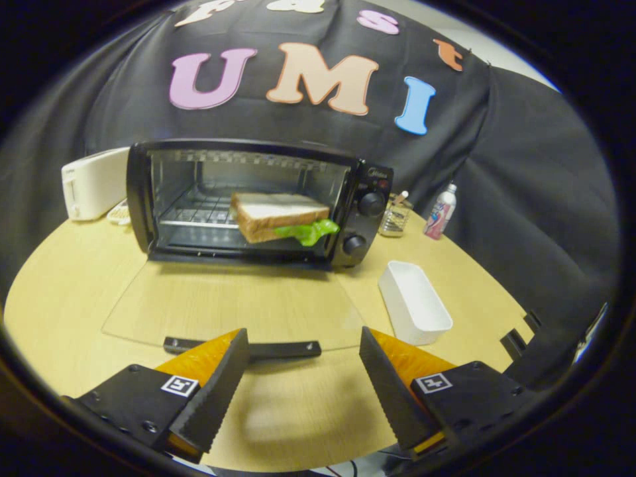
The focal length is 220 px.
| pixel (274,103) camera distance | 0.528 metres |
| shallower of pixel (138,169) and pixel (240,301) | pixel (138,169) |
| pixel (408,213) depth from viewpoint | 0.498 metres |
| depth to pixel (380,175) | 0.254 metres |
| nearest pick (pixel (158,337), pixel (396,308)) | pixel (158,337) |
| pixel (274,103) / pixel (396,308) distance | 0.678 metres |
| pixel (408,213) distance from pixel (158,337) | 0.550 metres |
